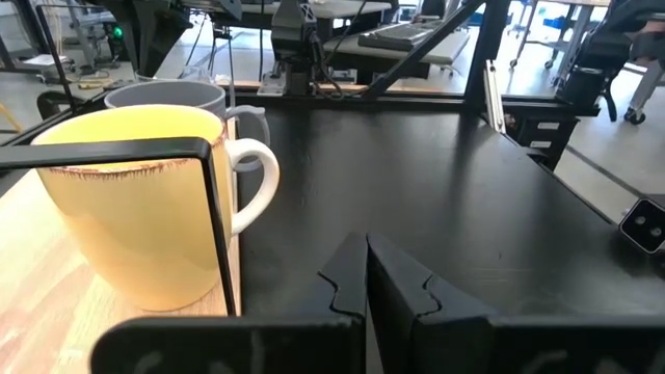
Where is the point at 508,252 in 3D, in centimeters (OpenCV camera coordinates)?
(17.4, 6.3, 33.4)

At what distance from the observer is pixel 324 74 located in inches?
26.86

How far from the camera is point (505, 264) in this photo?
32.0cm

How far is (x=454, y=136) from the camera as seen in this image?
576 millimetres

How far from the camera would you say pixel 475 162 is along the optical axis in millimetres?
495

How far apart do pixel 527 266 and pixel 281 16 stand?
555 mm

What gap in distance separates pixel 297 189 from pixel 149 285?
0.24 metres

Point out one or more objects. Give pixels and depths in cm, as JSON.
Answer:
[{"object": "orange cup", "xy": [136, 217], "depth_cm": 15.1}]

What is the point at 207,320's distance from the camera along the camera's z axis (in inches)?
1.37

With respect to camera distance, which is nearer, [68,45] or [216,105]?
[216,105]

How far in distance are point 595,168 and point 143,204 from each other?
2.86m

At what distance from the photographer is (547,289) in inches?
11.67

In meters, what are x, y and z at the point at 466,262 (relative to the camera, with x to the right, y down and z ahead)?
(0.125, 0.069, 0.319)

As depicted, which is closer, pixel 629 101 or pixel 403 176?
pixel 403 176

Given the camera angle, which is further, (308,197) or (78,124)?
(308,197)

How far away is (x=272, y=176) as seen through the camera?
0.23m

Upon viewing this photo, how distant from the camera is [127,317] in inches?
7.76

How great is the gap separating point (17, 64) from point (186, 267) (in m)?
4.63
